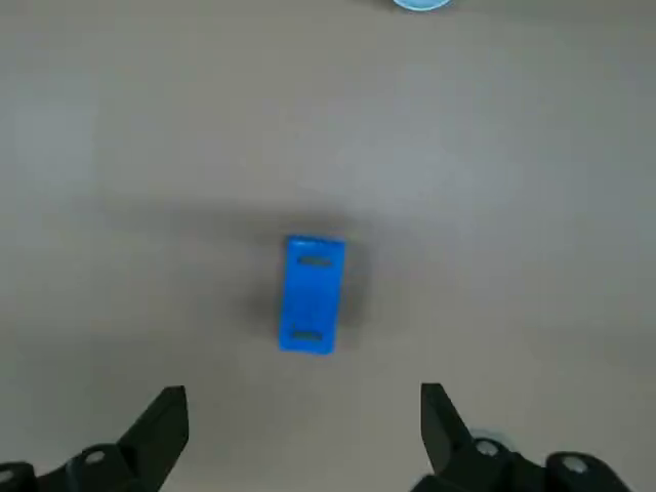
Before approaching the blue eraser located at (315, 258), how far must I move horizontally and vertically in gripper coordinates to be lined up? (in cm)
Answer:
Move the gripper 0.5 centimeters to the left and 2.0 centimeters up.
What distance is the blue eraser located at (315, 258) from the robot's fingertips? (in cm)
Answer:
I estimate 21.1 centimeters.
